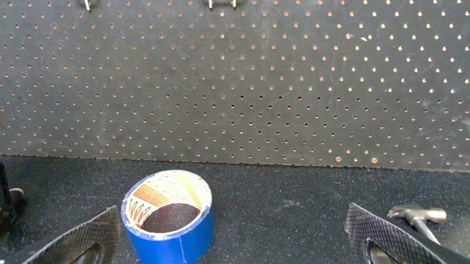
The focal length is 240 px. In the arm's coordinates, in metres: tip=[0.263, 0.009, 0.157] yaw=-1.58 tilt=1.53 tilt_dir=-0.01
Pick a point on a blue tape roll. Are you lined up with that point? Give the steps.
Blue tape roll: at (169, 215)
Where the gripper would land if it went straight down: below the image
Offset right in the image: about -0.079 m
Offset up in the image: about 0.123 m
Image right, in the arm's axes = (cos(yaw), sin(yaw)) = (cos(-1.58), sin(-1.58)) = (-0.009, -1.000)
Image up, in the arm's axes = (-sin(yaw), cos(yaw)) = (1.000, -0.009)
Move = offset right * image right + offset up * image up = -0.079 * (-0.009, -1.000) + 0.123 * (1.000, -0.009) = (0.124, 0.078) m
Goal = tip + move = (0.263, 0.009) + (0.124, 0.078) = (0.387, 0.087) m
Length of the move = sqrt(0.124^2 + 0.078^2) = 0.146 m
Lined up (within 0.02 m)? 0.146 >= 0.02, so no
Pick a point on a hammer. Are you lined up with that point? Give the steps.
Hammer: at (417, 215)
Where the gripper would land if it went straight down: below the image
Offset right in the image: about 0.202 m
Offset up in the image: about 0.116 m
Image right, in the arm's axes = (cos(yaw), sin(yaw)) = (cos(-1.58), sin(-1.58)) = (-0.009, -1.000)
Image up, in the arm's axes = (-sin(yaw), cos(yaw)) = (1.000, -0.009)
Move = offset right * image right + offset up * image up = 0.202 * (-0.009, -1.000) + 0.116 * (1.000, -0.009) = (0.114, -0.203) m
Goal = tip + move = (0.263, 0.009) + (0.114, -0.203) = (0.377, -0.194) m
Length of the move = sqrt(0.114^2 + (-0.203)^2) = 0.233 m
Lined up (within 0.02 m)? 0.233 >= 0.02, so no
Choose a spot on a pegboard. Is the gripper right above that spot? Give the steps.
Pegboard: at (242, 87)
Where the gripper would land if it went straight down: below the image
Offset right in the image: about 0.008 m
Offset up in the image: about 0.240 m
Image right, in the arm's axes = (cos(yaw), sin(yaw)) = (cos(-1.58), sin(-1.58)) = (-0.009, -1.000)
Image up, in the arm's axes = (-sin(yaw), cos(yaw)) = (1.000, -0.009)
Move = offset right * image right + offset up * image up = 0.008 * (-0.009, -1.000) + 0.240 * (1.000, -0.009) = (0.240, -0.010) m
Goal = tip + move = (0.263, 0.009) + (0.240, -0.010) = (0.503, -0.001) m
Length of the move = sqrt(0.240^2 + (-0.010)^2) = 0.240 m
Lined up (within 0.02 m)? 0.240 >= 0.02, so no
